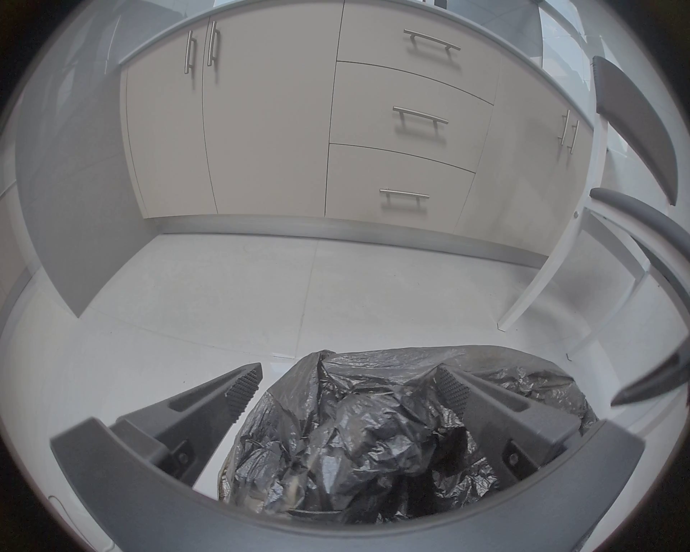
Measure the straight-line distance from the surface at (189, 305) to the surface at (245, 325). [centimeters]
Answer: 17.8cm
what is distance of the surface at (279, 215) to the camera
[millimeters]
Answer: 611mm
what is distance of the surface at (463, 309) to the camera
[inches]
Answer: 18.8in
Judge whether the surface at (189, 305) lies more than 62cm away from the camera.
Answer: No
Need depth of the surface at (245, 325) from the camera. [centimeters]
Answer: 37.6cm
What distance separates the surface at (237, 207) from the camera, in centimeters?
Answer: 54.4cm
